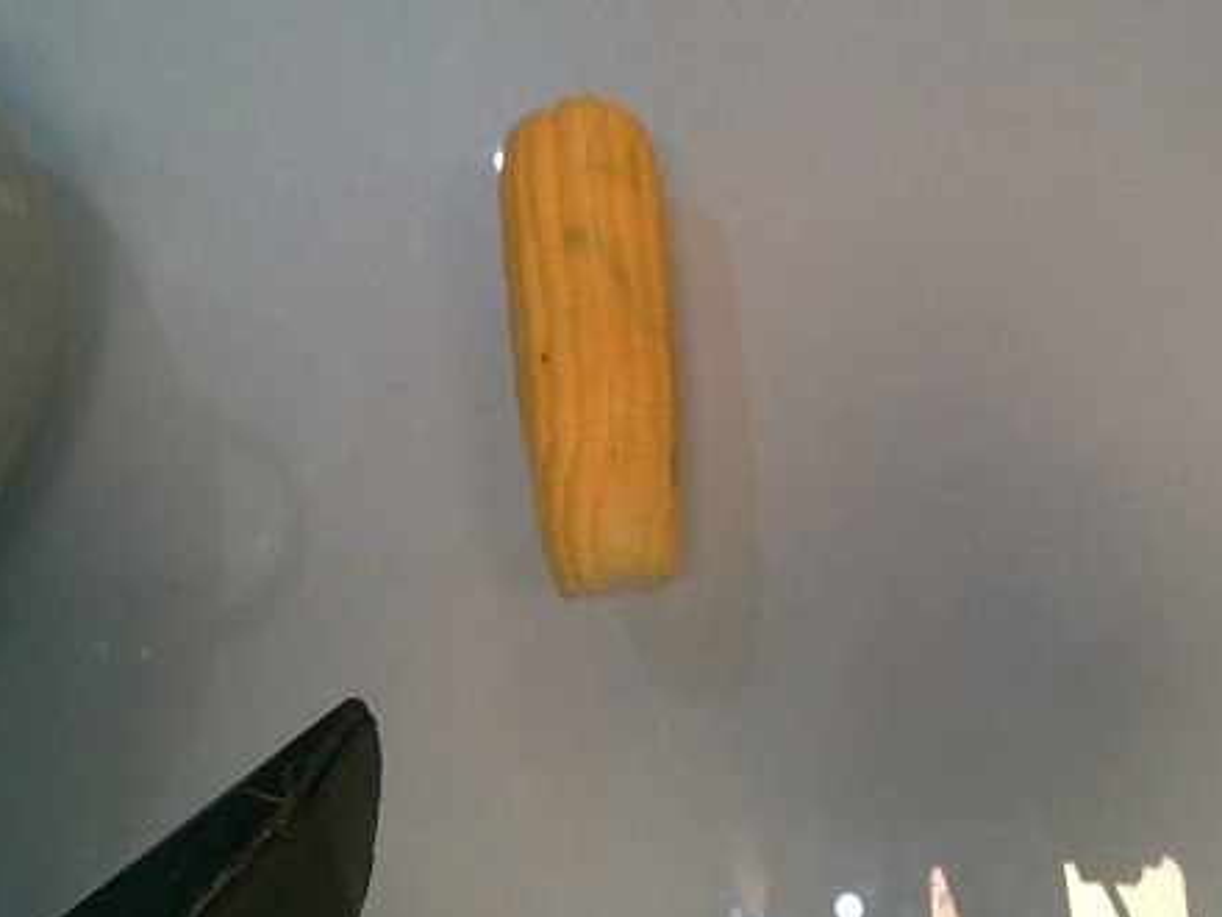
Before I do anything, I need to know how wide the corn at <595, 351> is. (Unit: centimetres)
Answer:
about 4.7 centimetres
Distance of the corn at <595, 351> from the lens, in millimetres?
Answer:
about 313 millimetres
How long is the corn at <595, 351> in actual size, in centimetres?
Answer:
about 14.7 centimetres
